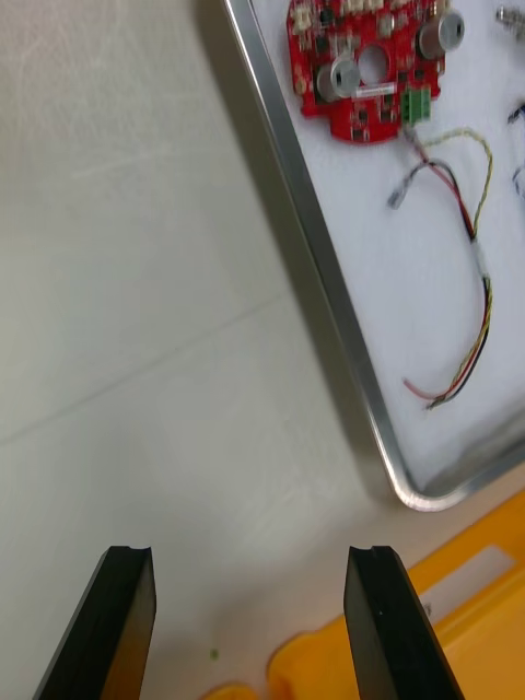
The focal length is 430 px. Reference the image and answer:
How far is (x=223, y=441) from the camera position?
9.63 inches

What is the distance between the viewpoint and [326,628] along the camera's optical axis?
299mm

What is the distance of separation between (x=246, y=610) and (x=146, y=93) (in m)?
0.302

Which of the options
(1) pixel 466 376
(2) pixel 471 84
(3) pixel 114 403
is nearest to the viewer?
(3) pixel 114 403

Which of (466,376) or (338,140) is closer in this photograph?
(338,140)

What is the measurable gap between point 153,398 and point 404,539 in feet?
0.692

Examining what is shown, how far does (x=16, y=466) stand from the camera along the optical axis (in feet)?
0.703

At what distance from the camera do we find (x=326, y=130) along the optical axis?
0.231 metres

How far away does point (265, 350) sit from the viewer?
0.246 meters

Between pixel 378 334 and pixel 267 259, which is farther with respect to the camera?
pixel 378 334

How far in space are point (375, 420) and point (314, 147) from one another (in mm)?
158

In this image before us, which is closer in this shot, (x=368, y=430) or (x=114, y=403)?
(x=114, y=403)

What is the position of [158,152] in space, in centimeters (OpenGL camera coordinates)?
(-4.6, 9.5, -20.7)

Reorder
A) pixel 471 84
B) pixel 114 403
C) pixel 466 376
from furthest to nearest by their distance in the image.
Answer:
pixel 466 376 → pixel 471 84 → pixel 114 403

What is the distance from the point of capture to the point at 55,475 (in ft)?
0.724

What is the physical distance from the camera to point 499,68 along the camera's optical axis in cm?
25.6

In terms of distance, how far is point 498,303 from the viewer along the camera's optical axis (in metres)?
0.290

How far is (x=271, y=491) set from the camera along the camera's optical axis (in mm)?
263

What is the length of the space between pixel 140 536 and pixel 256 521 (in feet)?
0.224

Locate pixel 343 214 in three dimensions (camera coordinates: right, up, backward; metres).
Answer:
(0.051, 0.076, -0.244)

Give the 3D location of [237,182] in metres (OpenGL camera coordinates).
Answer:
(-0.008, 0.086, -0.222)

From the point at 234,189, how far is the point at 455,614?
0.286m

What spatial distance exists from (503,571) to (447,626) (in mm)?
57
